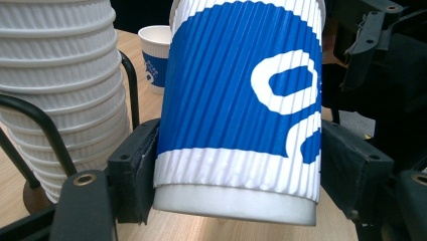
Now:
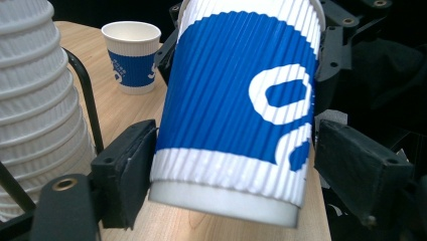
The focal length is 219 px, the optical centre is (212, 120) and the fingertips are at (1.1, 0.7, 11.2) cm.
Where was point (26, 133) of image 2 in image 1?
[86, 121]
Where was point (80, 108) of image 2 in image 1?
[125, 103]
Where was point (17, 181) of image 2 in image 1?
[74, 164]
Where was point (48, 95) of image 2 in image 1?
[105, 89]
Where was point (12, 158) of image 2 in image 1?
[72, 143]
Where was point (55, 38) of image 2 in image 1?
[115, 39]
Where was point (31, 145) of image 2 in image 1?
[88, 132]
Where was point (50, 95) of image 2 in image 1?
[107, 89]
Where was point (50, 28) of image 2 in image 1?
[112, 30]
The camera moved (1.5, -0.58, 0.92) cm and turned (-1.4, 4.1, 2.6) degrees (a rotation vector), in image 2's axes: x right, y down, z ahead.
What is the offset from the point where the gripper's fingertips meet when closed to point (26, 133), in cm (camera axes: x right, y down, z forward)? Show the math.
Match in image 1: (86, 121)
Lens distortion: small
Corrected for the turn = (86, 121) rotated by (1.4, -4.1, -2.6) degrees = (64, 122)
Parallax in x = 64 - 26 = 38 px
Pixels from centre = 64 - 212 = -148 px
Depth = (focal length * move right - pixels from centre * move ahead) / parallax = (219 * 1.5 - (-148) * 0.92) / 38 = (328.5 - (-136.16)) / 38 = 464.66 / 38 = 12.2 cm
Right of the camera = (x - centre x) * depth / focal length = (26 - 212) * 12.2 / 219 = -10.4 cm
Down from the camera = (y - centre y) * depth / focal length = (133 - 120) * 12.2 / 219 = 0.7 cm
Offset = (right, down, depth) - fingertips = (-10.4, 0.7, 12.2) - (1.1, 0.7, 11.2) = (-11.5, 0.0, 1.0) cm
Would closing now pinch that exact spot? no
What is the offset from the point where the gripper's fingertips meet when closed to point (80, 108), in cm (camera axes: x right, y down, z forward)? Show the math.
Match in image 1: (125, 103)
Lens distortion: small
Corrected for the turn = (125, 103) rotated by (1.4, -4.1, -2.6) degrees = (105, 101)
Parallax in x = 105 - 80 = 25 px
Pixels from centre = 105 - 212 = -107 px
Depth = (focal length * move right - pixels from centre * move ahead) / parallax = (219 * 1.5 - (-107) * 0.92) / 25 = (328.5 - (-98.44)) / 25 = 426.94 / 25 = 17.1 cm
Right of the camera ~ -10.5 cm
Down from the camera ~ -0.9 cm
Offset = (right, down, depth) - fingertips = (-10.5, -0.9, 17.1) - (1.1, 0.7, 11.2) = (-11.6, -1.6, 5.9) cm
Would closing now pinch that exact spot? no
